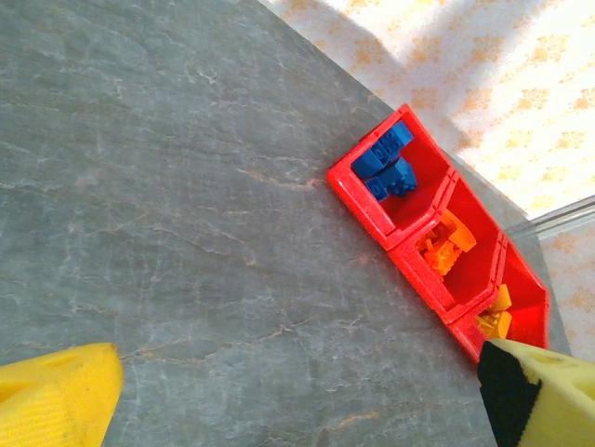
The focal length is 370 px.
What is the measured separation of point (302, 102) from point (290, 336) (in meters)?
0.32

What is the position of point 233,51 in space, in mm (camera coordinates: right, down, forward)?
(-75, -218, 461)

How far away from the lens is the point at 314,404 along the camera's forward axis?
328 millimetres

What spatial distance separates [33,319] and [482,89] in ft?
2.37

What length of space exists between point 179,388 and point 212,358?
0.03 meters

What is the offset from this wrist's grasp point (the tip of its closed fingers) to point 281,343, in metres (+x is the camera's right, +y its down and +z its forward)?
(-0.012, 0.074, 0.240)

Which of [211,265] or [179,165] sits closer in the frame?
[211,265]

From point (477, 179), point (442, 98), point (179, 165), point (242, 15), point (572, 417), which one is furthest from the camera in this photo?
point (477, 179)

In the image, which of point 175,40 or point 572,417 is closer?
point 572,417

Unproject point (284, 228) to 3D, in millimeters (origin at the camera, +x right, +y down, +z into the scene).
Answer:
(-9, 5, 392)

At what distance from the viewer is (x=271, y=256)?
1.200 ft

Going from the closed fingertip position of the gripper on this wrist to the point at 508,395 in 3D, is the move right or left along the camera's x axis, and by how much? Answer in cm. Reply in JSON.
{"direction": "right", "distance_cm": 4.4}

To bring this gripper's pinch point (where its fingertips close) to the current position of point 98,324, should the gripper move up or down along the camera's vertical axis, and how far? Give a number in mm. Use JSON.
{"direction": "down", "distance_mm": 35}

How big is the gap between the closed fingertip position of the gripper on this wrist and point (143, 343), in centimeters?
21.1

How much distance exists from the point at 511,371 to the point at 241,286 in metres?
0.28

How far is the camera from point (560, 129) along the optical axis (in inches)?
27.36

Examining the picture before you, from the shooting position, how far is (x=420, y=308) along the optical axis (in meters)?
0.47

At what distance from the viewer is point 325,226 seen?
43.1 cm

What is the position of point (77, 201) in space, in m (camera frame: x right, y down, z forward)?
(-0.165, -0.017, 0.278)

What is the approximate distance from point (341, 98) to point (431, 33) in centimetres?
18.2

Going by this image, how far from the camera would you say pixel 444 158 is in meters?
0.52

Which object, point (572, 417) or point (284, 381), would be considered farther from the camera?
point (284, 381)

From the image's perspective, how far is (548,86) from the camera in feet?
2.06

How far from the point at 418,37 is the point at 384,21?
0.06 m

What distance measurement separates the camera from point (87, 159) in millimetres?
295

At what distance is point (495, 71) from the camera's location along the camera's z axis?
0.62 metres

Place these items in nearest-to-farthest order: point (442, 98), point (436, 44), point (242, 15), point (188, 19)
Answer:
1. point (188, 19)
2. point (242, 15)
3. point (436, 44)
4. point (442, 98)
